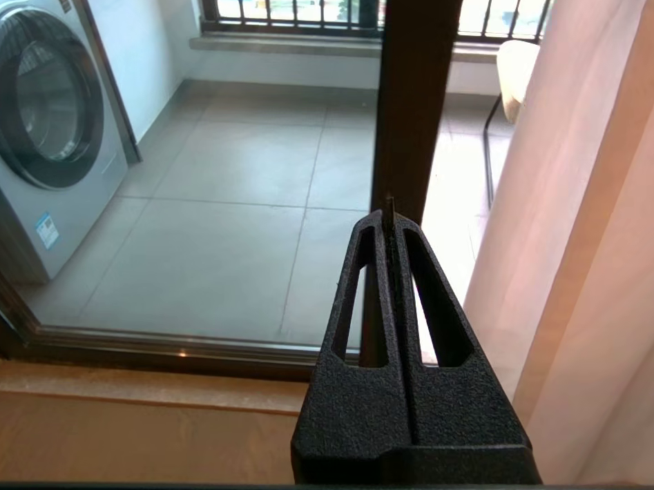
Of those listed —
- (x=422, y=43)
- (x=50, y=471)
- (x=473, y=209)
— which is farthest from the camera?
(x=473, y=209)

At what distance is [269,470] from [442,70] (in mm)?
938

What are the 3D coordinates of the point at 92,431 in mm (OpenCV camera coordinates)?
(-584, 466, 1123)

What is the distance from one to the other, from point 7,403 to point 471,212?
1524 mm

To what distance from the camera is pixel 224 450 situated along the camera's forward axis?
3.544ft

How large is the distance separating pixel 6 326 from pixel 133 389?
341 millimetres

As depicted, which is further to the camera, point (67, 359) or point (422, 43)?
point (67, 359)

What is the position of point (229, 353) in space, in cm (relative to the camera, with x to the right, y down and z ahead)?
(-25.2, 28.1, 116.8)

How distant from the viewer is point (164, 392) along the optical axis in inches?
46.35

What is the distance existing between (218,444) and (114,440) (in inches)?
10.17

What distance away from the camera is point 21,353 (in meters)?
1.217

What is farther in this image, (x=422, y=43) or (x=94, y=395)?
(x=94, y=395)

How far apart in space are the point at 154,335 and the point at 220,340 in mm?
178

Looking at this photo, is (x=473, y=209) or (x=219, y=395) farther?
(x=473, y=209)

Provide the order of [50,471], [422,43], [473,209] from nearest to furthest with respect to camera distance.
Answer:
[422,43] < [50,471] < [473,209]

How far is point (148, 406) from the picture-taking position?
1.159 m

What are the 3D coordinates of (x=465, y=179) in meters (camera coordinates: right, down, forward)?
(0.549, -0.259, 1.769)

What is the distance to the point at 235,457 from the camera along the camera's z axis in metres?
1.070

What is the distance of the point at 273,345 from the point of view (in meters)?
1.166

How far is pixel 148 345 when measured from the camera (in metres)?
1.193

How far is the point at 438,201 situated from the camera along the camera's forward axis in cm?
167.5

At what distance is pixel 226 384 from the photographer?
1.184 m

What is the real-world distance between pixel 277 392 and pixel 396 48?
904mm
